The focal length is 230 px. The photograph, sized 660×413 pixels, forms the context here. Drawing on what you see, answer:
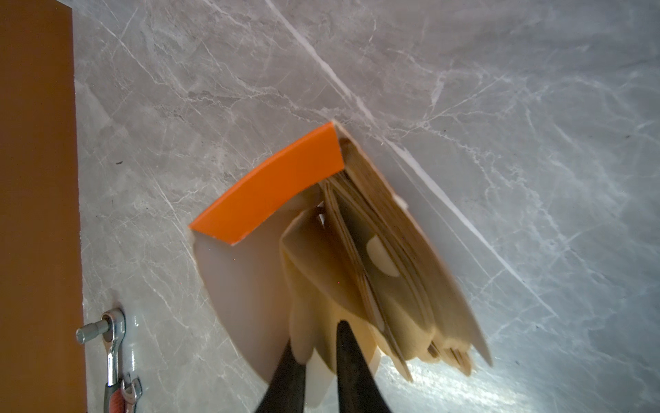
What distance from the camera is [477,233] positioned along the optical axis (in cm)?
14.1

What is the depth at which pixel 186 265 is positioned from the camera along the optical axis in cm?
23.9

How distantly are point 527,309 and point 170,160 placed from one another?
12.31 inches

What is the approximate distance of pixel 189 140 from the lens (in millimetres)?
230

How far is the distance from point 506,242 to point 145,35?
370 millimetres

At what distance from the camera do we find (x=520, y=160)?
13.1 centimetres

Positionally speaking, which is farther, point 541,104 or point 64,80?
point 64,80

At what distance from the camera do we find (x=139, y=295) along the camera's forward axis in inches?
10.67

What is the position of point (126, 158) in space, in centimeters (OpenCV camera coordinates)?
(-22.8, -4.7, 27.0)

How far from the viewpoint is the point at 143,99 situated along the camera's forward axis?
0.254m

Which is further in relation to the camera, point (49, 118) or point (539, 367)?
point (49, 118)

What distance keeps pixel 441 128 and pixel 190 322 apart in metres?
0.282

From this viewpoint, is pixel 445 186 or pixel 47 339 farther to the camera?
pixel 47 339

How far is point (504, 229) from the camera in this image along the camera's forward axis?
0.445ft

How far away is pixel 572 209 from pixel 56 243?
1.734 feet

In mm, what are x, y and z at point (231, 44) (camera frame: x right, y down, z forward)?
(-80, -131, 205)

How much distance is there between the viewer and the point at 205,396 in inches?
9.32

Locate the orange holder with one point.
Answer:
[272, 186]
